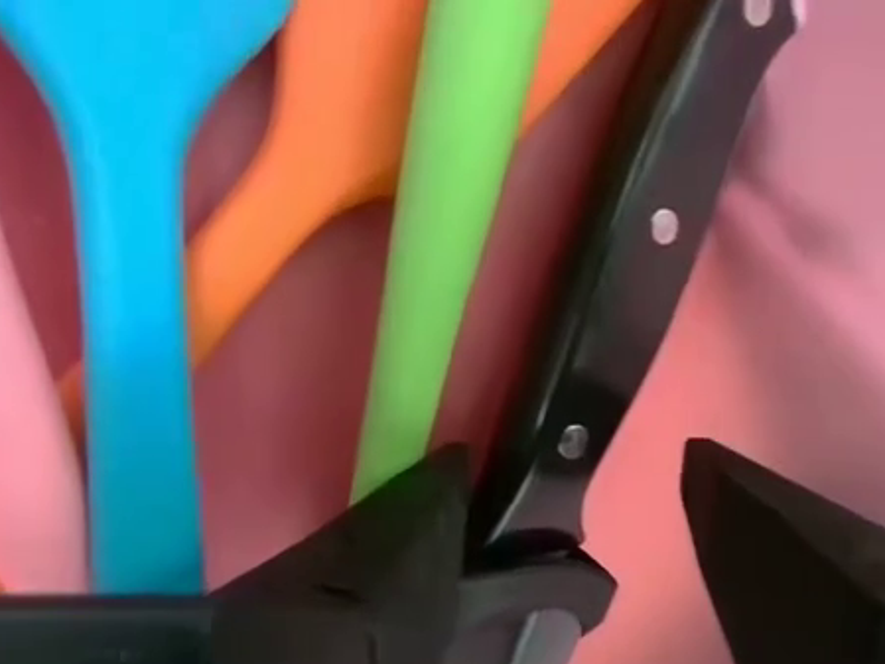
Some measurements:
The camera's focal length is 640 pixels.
From where the fingers are now, what move reaches the black-handled knife at pixel (643, 237)? Give all three directions.
=> Right 0.4 inches; up 1.5 inches; forward 0.6 inches
